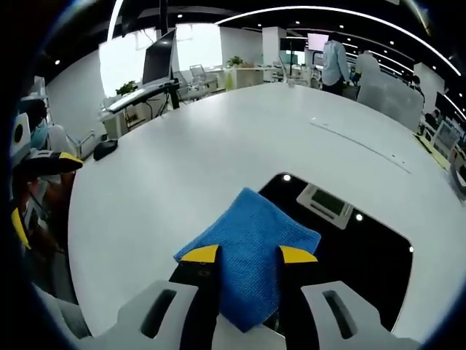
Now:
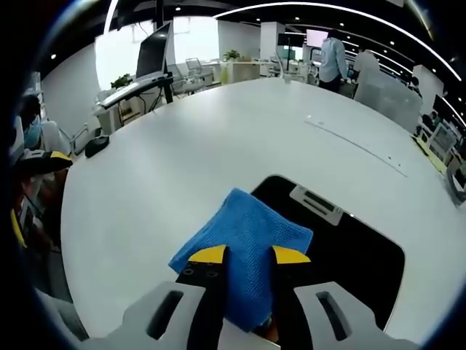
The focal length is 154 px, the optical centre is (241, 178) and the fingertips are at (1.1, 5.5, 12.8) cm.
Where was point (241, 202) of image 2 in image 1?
[250, 202]
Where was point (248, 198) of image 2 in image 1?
[258, 199]
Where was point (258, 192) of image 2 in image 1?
[267, 191]
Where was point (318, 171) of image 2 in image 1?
[325, 171]
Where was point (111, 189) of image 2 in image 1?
[119, 190]
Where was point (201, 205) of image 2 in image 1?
[209, 206]
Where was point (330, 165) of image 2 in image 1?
[337, 165]
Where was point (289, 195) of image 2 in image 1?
[296, 200]
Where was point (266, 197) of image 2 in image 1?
[275, 196]
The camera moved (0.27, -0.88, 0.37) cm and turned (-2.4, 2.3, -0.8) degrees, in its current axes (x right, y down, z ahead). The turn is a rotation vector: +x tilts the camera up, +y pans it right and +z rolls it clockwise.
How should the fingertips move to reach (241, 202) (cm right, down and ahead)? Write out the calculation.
Same point in image 1: (250, 202)
Lens distortion: small
Without the rotation = (250, 202) rotated by (2.4, -2.3, 0.8) degrees = (243, 195)
Disparity in y = 195 − 202 = -7 px, too small to triangulate
Depth by eye ≈ 13.9 cm
Right of the camera = (x − centre x) × depth / focal length = (241 − 241) × 13.9 / 154 = 0.0 cm
Down from the camera = (y − centre y) × depth / focal length = (202 − 178) × 13.9 / 154 = 2.2 cm
From the fingertips = (right, down, depth) − fingertips = (0.0, 2.2, 13.9) − (1.1, 5.5, 12.8) = (-1.1, -3.3, 1.1) cm
Between the fingers? no
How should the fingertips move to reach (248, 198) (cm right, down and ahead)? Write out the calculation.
Same point in image 1: (258, 199)
Lens distortion: small
Without the rotation = (258, 199) rotated by (2.4, -2.3, 0.8) degrees = (251, 193)
Disparity in y = 193 − 198 = -5 px, too small to triangulate
Depth by eye ≈ 14.1 cm
Right of the camera = (x − centre x) × depth / focal length = (248 − 241) × 14.1 / 154 = 0.6 cm
Down from the camera = (y − centre y) × depth / focal length = (198 − 178) × 14.1 / 154 = 1.8 cm
From the fingertips = (right, down, depth) − fingertips = (0.6, 1.8, 14.1) − (1.1, 5.5, 12.8) = (-0.5, -3.7, 1.3) cm
Between the fingers? no
